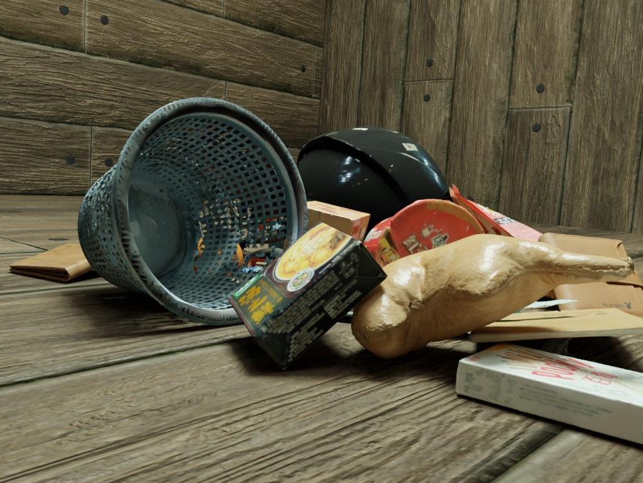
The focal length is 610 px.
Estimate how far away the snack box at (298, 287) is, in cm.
53.6
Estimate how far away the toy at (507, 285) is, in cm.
51.0
